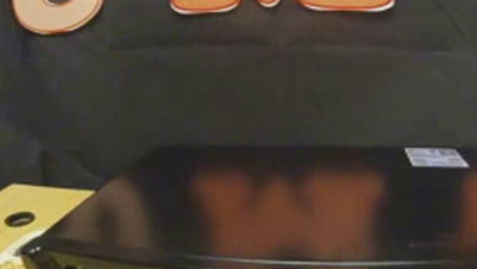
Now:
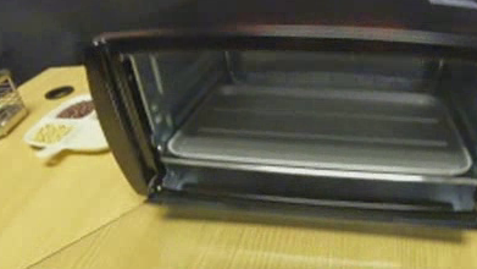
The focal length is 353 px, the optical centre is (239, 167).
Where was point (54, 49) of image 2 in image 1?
[19, 157]
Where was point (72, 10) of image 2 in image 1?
[35, 120]
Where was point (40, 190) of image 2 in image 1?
out of view
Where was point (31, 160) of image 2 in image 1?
out of view
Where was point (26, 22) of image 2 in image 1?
out of view
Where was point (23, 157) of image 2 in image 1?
out of view
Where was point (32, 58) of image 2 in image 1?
out of view
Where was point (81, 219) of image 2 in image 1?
out of view
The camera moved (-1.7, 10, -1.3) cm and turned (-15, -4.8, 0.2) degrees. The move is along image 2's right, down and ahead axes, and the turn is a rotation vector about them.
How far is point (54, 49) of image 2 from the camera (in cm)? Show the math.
Same point in image 1: (19, 157)
Lens distortion: too large to triangulate
Estimated depth ≈ 83.4 cm
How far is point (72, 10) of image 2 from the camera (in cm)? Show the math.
Same point in image 1: (35, 120)
Lens distortion: too large to triangulate
Estimated depth ≈ 76.1 cm
